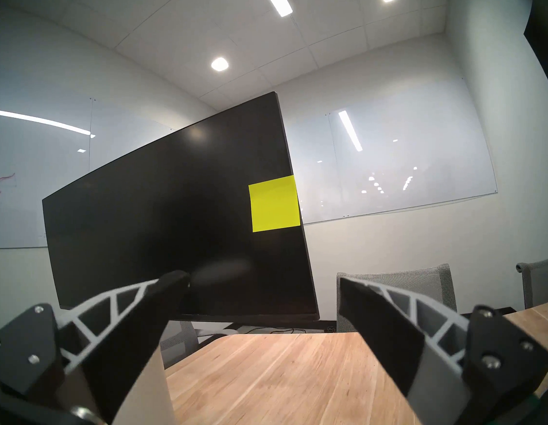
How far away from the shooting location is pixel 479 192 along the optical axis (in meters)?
2.028

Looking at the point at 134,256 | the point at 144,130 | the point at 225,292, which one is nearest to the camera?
the point at 225,292

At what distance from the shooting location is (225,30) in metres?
2.023

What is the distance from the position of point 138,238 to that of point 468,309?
2811 millimetres

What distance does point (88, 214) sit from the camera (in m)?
0.526

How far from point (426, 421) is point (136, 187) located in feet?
1.761

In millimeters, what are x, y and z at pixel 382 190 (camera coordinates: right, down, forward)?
(1138, -229, 2444)

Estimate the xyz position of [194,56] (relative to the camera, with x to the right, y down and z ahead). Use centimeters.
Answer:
(-82.5, -164.7, 229.1)

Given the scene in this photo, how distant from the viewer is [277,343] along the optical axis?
78.7 cm

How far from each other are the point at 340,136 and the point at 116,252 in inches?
103.16

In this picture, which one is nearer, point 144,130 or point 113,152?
point 113,152

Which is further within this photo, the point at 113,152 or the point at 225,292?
the point at 113,152

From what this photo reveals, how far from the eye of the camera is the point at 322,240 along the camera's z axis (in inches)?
106.67

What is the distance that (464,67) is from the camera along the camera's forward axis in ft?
6.483

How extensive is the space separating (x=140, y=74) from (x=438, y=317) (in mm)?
2998

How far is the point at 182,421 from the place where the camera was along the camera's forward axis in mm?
411

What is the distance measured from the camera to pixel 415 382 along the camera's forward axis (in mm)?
64

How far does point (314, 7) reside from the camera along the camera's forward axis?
1881 millimetres

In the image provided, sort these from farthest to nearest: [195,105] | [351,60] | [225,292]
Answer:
[195,105] > [351,60] > [225,292]

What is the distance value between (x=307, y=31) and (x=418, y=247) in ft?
7.898

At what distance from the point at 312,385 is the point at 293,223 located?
43.8 centimetres

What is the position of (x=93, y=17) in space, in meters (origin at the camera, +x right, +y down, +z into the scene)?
(-1.480, -1.631, 1.469)

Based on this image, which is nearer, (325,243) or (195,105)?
(325,243)
